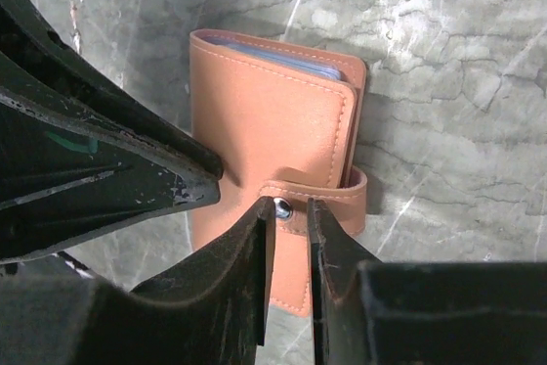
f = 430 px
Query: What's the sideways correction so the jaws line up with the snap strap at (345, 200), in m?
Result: 0.019 m right.
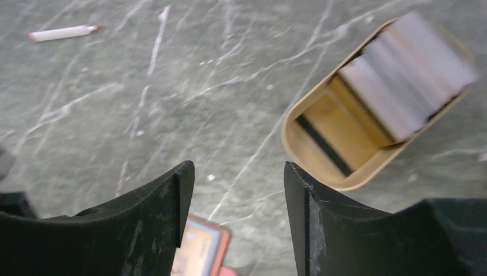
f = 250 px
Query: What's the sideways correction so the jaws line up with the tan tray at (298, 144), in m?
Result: 0.064 m right.
